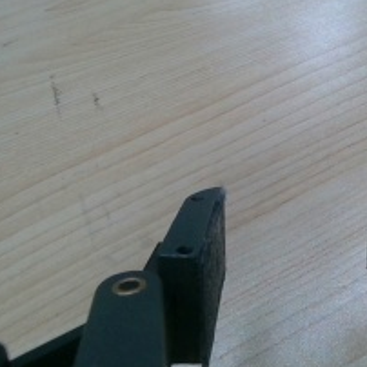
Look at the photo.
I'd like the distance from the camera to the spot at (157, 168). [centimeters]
19.3 centimeters

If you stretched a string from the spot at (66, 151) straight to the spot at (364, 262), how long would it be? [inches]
6.1 inches

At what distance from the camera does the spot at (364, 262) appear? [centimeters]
13.9 centimeters

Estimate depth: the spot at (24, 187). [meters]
0.207 meters

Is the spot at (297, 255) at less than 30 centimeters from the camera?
Yes

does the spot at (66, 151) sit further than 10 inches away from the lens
No

